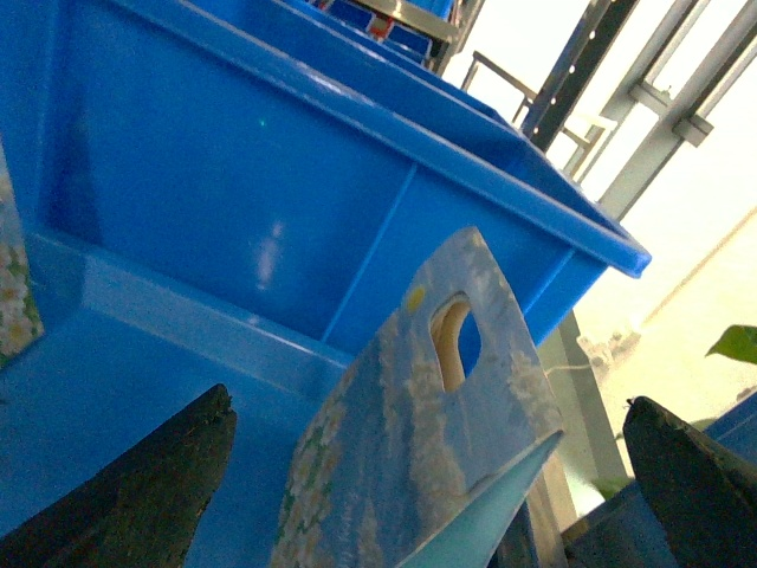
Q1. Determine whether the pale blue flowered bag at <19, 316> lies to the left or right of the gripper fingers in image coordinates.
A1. Left

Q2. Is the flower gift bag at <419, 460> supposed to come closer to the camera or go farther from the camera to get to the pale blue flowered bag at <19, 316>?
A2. Farther

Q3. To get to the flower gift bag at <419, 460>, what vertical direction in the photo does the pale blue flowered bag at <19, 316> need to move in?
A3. Down

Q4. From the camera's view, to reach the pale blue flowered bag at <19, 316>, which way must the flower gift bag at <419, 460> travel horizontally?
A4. Left

